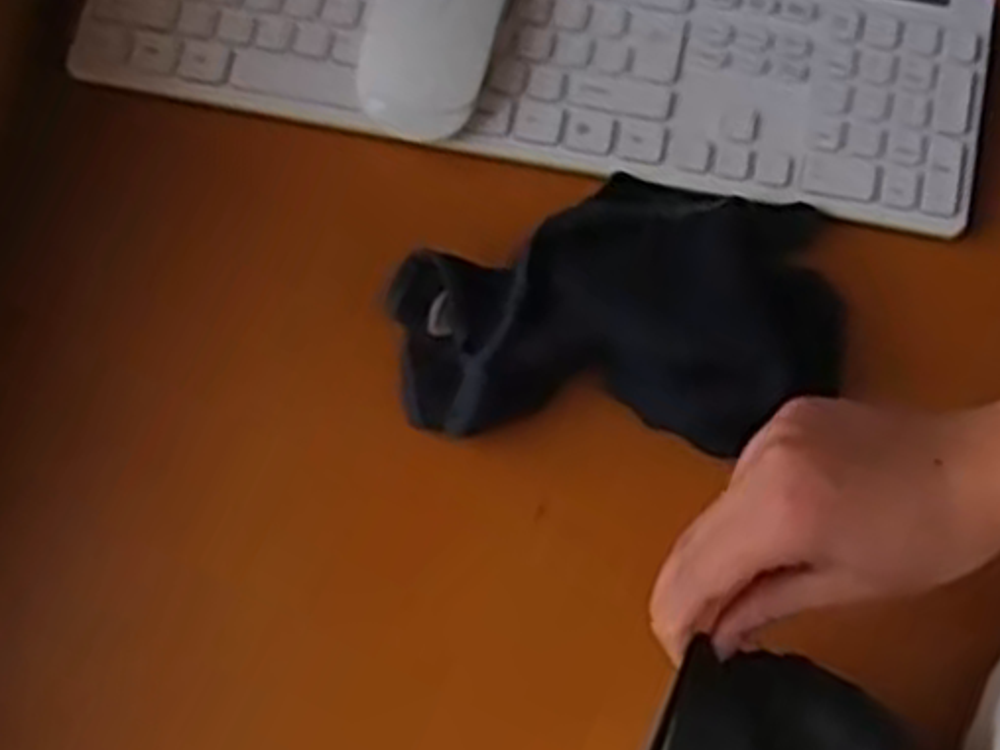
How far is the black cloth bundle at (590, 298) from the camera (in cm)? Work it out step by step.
Opposite edges: (387, 295), (844, 330)
Real size ≈ 20.4 cm
Size in the image = √((844 - 387)² + (330 - 295)²) = 458 px
Focal length ≈ 1390 px
Distance = focal length · real size / size in the image = 1390 · 20.4 / 458 = 61.9 cm
